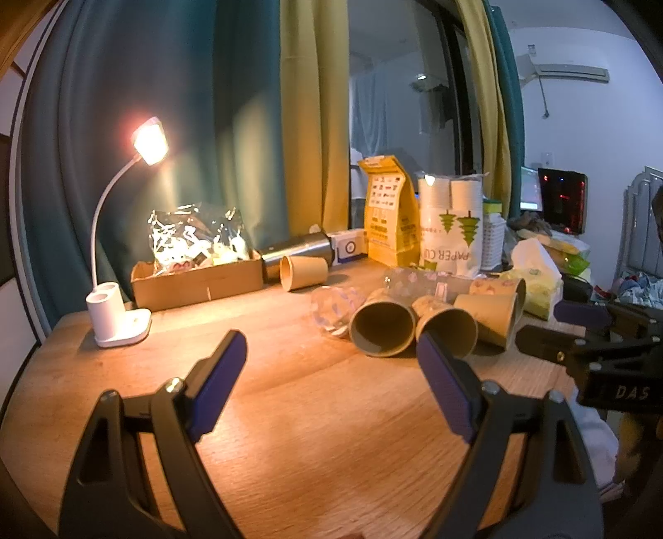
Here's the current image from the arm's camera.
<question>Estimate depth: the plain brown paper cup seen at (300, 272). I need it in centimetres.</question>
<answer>Approximately 47.2 centimetres.</answer>
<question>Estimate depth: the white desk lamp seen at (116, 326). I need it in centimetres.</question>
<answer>Approximately 28.2 centimetres.</answer>
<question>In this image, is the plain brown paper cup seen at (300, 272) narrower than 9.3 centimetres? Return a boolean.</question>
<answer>true</answer>
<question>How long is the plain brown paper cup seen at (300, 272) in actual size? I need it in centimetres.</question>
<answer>About 9.8 centimetres.</answer>
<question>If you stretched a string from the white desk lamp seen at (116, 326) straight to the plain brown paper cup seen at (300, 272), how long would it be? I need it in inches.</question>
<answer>I get 13.5 inches.</answer>
